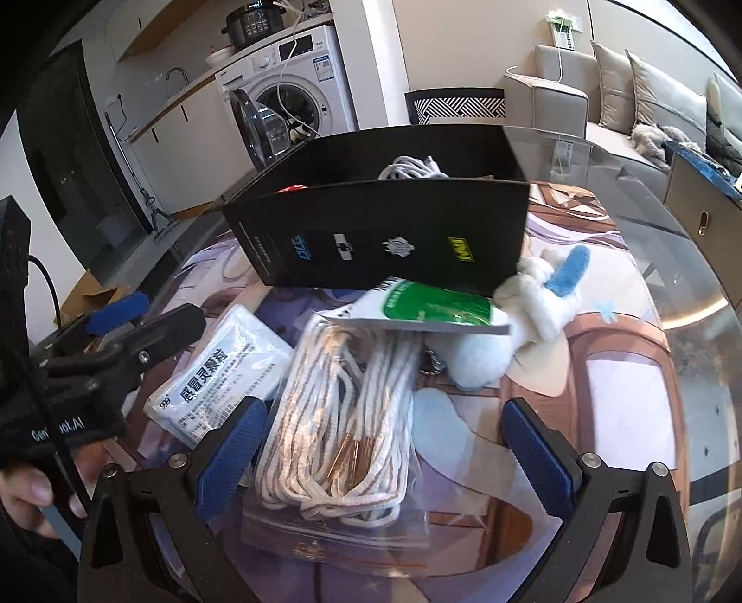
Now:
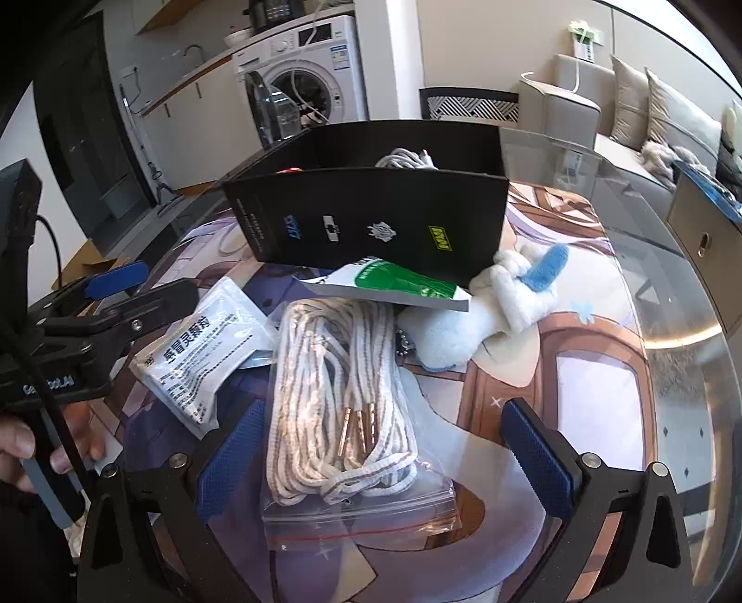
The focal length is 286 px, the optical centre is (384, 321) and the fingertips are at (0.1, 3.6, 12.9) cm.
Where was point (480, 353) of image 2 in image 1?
[512, 366]
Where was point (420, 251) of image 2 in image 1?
[440, 264]
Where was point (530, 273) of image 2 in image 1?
[555, 278]
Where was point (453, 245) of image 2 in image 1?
[475, 255]
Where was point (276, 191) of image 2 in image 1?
[280, 211]
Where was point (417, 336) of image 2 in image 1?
[447, 355]
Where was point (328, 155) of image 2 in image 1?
[327, 169]
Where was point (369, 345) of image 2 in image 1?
[386, 373]
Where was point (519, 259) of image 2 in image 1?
[542, 264]
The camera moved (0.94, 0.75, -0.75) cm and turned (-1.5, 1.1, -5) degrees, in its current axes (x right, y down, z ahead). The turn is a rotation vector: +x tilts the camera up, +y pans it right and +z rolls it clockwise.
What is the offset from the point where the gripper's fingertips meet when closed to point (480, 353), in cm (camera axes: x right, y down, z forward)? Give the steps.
Same point in image 1: (512, 366)
Lens distortion: too large to triangulate
Depth ~ 13.9 cm
Right of the camera ~ 4.9 cm
Down from the camera ~ 1.6 cm
From the fingertips = (right, down, depth) - fingertips = (4.9, 1.6, 13.9) - (0.1, 3.6, 12.9) = (4.8, -2.0, 1.0) cm
Is that point where the fingertips would close? maybe
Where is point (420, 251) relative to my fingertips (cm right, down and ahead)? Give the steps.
Same point in image 1: (440, 264)
Lens distortion: small
Corrected for the turn = (440, 264) rotated by (1.5, -1.1, 5) degrees = (440, 261)
Shift in x = 440 - 420 = 20 px
Pixels from centre = 440 - 384 = 56 px
Depth = (focal length * move right - pixels from centre * move ahead) / shift = (286 * 0.94 - 56 * (-0.75)) / 20 = (268.84 - (-42)) / 20 = 310.84 / 20 = 15.5 cm
Right of the camera = (x - centre x) * depth / focal length = (420 - 384) * 15.5 / 286 = 2.0 cm
Down from the camera = (y - centre y) * depth / focal length = (251 - 321) * 15.5 / 286 = -3.8 cm
From the fingertips = (right, down, depth) - fingertips = (2.0, -3.8, 15.5) - (0.1, 3.6, 12.9) = (1.9, -7.4, 2.6) cm
Is that point where the fingertips would close? no
